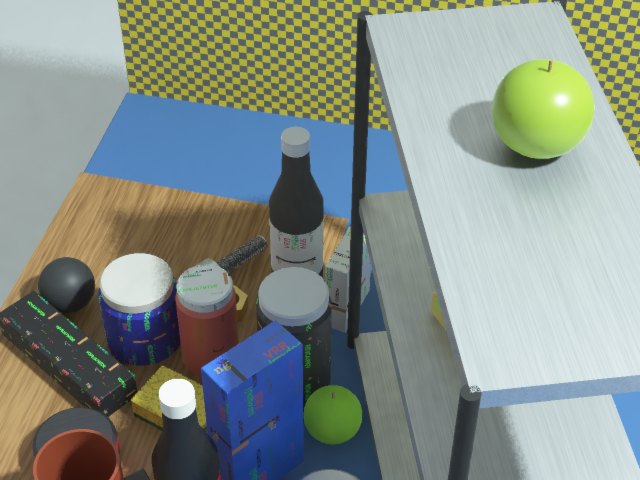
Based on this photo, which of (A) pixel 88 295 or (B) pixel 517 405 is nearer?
(B) pixel 517 405

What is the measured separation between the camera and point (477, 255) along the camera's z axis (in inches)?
33.06

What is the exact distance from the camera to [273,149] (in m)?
1.596

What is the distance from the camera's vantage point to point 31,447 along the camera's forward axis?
1255 millimetres

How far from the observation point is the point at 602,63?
1.518 meters

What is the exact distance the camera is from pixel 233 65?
1650 mm

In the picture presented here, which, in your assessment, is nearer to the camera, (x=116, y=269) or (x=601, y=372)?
(x=601, y=372)

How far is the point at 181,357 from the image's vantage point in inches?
52.83

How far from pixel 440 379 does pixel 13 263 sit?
151.8 cm

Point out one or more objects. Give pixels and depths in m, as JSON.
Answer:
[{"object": "box", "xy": [67, 354], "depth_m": 1.298}, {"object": "bottle", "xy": [296, 208], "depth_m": 1.295}]

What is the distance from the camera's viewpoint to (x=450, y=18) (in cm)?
104.3

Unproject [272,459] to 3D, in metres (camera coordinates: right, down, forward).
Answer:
(-0.047, 0.218, 1.195)

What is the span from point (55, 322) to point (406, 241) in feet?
1.397

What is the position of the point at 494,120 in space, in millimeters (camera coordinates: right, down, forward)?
(130, -89, 897)

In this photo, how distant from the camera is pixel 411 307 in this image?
1.089 meters

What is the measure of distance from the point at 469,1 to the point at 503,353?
0.813 metres

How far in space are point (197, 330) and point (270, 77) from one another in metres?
0.506

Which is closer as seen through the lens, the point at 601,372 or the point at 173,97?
the point at 601,372
